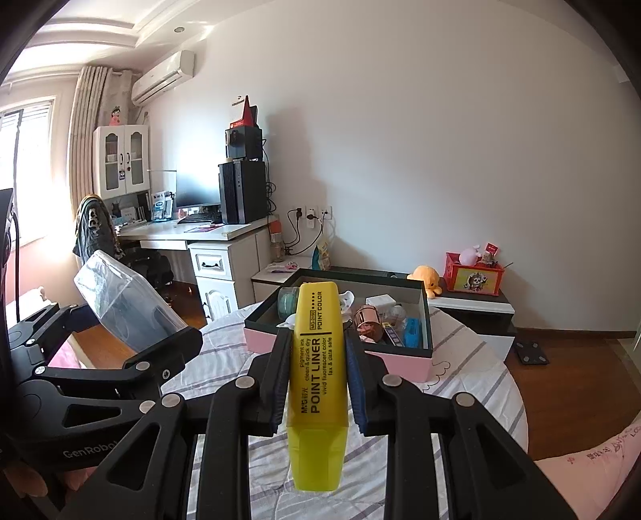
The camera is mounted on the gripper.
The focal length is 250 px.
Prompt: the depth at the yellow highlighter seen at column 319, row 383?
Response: The distance between the lens and the yellow highlighter seen at column 319, row 383 is 9.5 cm.

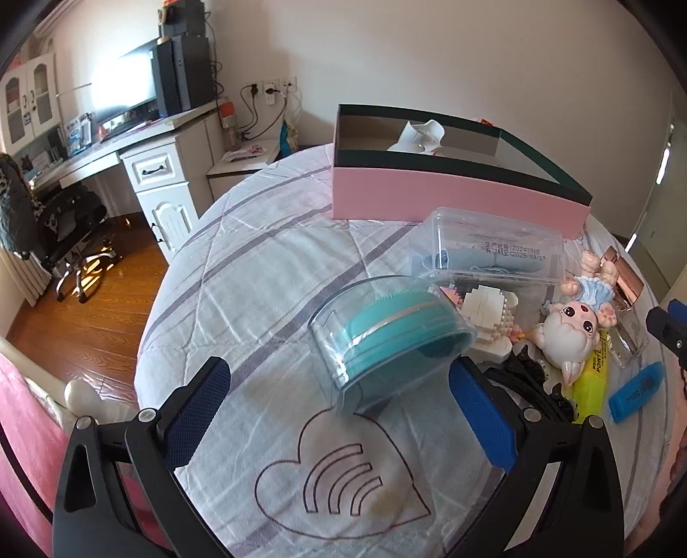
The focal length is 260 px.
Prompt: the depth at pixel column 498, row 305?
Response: The distance between the lens and pixel column 498, row 305 is 11.7 cm.

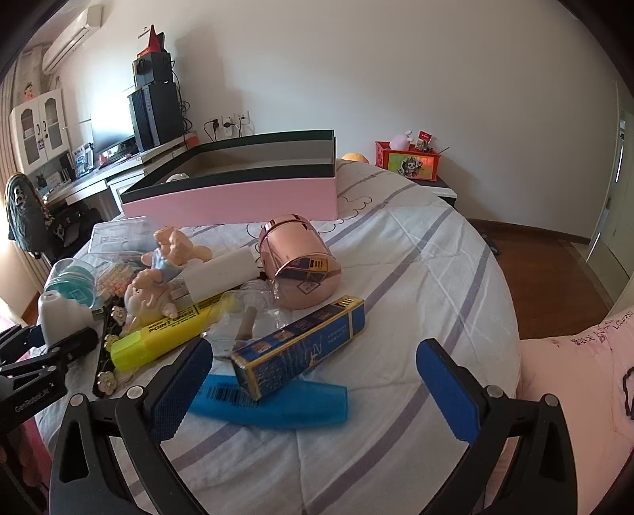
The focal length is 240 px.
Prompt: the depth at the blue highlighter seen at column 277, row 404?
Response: The distance between the lens and the blue highlighter seen at column 277, row 404 is 9.8 cm.

